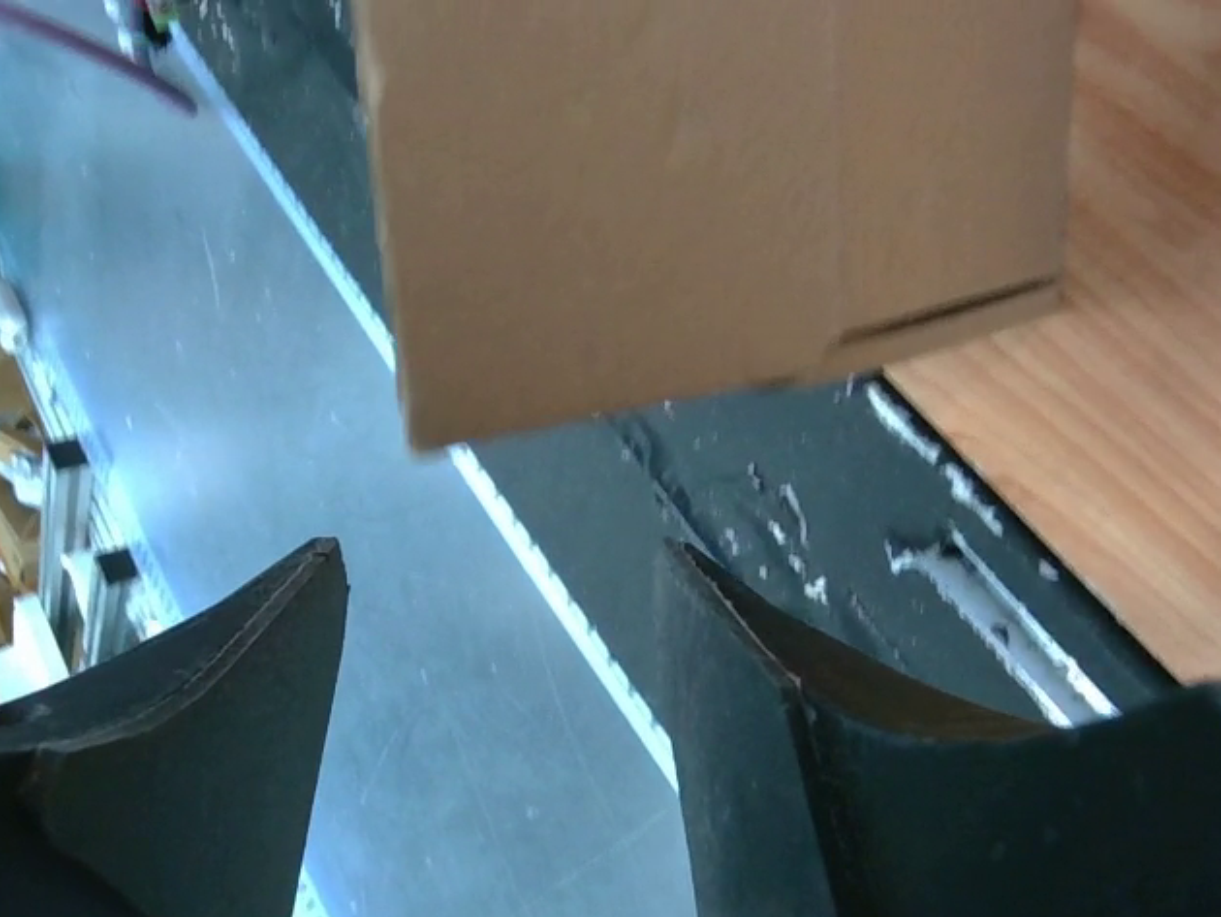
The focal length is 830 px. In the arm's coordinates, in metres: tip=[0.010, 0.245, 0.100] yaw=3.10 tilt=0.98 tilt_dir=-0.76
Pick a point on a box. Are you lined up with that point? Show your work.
Box: at (725, 198)
Going straight down, the gripper lands at: (747, 461)
Offset right in the image ≈ 0.056 m (as if seen from straight overhead; perspective puts the point's pixel left of the landing spot)
Offset up in the image ≈ 0.061 m
Image right, in the arm's axes = (cos(yaw), sin(yaw)) = (cos(3.10), sin(3.10)) = (-0.999, 0.042)
Image up, in the arm's axes = (-sin(yaw), cos(yaw)) = (-0.042, -0.999)
Move = offset right * image right + offset up * image up = 0.056 * (-0.999, 0.042) + 0.061 * (-0.042, -0.999) = (-0.059, -0.059) m
Target = tip + move = (0.010, 0.245) + (-0.059, -0.059) = (-0.049, 0.186) m
Length of the move = sqrt((-0.059)^2 + (-0.059)^2) = 0.083 m
Lined up (within 0.02 m)? 0.083 >= 0.02, so no
